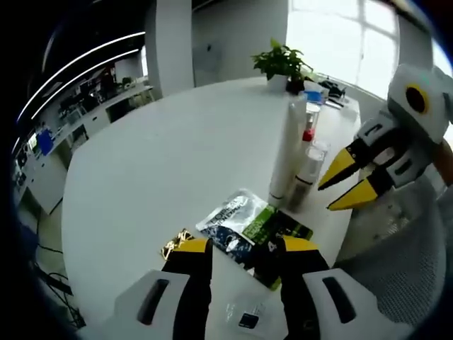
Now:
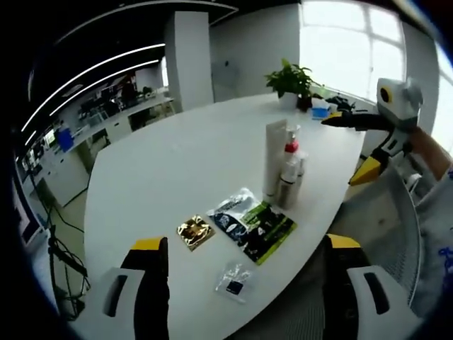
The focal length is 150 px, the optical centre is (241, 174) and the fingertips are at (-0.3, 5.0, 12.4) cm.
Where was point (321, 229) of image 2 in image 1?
[339, 237]
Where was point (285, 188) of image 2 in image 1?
[302, 190]
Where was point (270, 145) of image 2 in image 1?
[289, 132]
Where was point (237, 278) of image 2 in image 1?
[250, 310]
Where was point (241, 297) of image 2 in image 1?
[258, 331]
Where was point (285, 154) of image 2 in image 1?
[302, 145]
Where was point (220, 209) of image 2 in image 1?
[214, 219]
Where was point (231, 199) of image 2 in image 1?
[226, 204]
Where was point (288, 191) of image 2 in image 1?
[305, 193]
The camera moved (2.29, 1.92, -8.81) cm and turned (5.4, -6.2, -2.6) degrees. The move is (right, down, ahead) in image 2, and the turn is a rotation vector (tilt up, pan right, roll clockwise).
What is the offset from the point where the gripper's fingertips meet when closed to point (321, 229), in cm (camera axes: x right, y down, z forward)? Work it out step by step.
In image 1: (339, 237)
Lens distortion: too large to triangulate
Depth ≈ 26.6 cm
Right of the camera ≈ 16.8 cm
Down from the camera ≈ 11.5 cm
Offset = (right, down, depth) − fingertips = (16.8, 11.5, 26.6) − (-0.3, 5.0, 12.4) = (17.1, 6.5, 14.2) cm
Would the fingertips close on that exact spot? no
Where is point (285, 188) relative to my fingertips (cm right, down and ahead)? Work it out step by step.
In image 1: (302, 190)
Lens distortion: small
With the camera's turn undone = (302, 190) rotated by (-5.4, 6.2, 2.6) degrees = (322, 209)
Parallax in x = 322 − 285 = 37 px
Pixels from centre = 322 − 241 = 81 px
Depth = (focal length × move right − pixels from centre × move ahead) ÷ parallax = (150 × 2.29 − 81 × (-8.81)) ÷ 37 = (343.5 − (-713.61)) ÷ 37 = 1057.11 ÷ 37 = 28.6 cm
Right of the camera ≈ 8.8 cm
Down from the camera ≈ 2.8 cm
Offset = (right, down, depth) − fingertips = (8.8, 2.8, 28.6) − (-0.3, 5.0, 12.4) = (9.1, -2.2, 16.2) cm
Would the fingertips close on that exact spot? no
